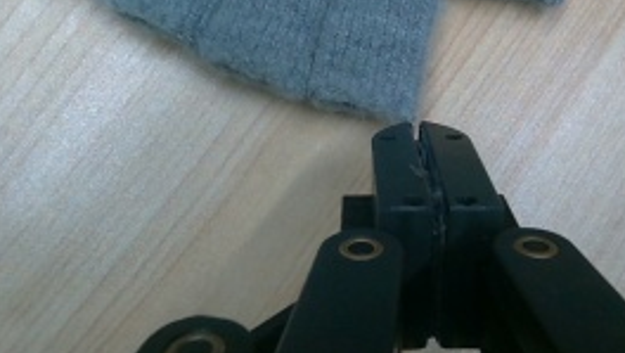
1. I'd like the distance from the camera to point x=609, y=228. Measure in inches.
5 inches
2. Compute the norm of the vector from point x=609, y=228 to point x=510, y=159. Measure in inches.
1 inch
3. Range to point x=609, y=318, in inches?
2 inches
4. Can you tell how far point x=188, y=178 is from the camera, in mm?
118 millimetres
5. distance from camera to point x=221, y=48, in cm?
12 centimetres
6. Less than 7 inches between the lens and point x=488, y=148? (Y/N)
Y
